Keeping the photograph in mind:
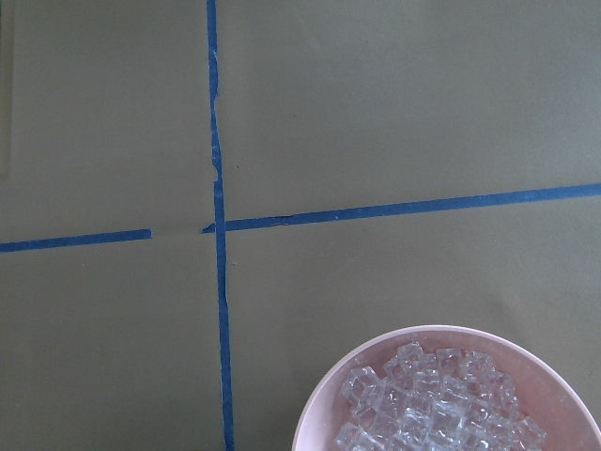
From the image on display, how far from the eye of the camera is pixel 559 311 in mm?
367

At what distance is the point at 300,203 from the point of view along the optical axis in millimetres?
414

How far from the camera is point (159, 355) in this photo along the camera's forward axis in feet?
1.383

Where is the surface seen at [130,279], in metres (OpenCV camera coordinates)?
(-0.172, 0.056, 0.435)

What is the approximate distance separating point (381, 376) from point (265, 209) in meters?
0.183

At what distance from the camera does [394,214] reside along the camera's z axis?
399 mm

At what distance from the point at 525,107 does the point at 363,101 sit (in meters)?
0.145

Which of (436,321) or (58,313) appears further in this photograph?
(58,313)

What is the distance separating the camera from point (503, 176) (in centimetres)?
38.7

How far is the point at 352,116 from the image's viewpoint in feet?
1.362

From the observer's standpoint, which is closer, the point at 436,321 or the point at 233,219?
the point at 436,321

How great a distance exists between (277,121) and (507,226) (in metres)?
0.234

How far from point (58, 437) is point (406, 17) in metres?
0.535

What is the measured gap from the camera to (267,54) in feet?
1.434

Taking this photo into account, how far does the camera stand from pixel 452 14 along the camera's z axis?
0.410 metres

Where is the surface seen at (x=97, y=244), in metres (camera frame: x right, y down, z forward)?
(-0.210, 0.021, 0.446)

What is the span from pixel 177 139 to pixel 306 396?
0.280 m

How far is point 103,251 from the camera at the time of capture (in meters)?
0.444

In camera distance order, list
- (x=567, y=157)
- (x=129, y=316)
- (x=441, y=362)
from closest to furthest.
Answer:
(x=441, y=362) → (x=567, y=157) → (x=129, y=316)

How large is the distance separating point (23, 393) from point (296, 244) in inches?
12.59

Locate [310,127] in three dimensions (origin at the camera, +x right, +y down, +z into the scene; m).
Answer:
(0.008, -0.094, 0.421)

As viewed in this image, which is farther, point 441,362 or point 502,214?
point 502,214

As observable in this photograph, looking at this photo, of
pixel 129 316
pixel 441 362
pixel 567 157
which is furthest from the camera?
pixel 129 316
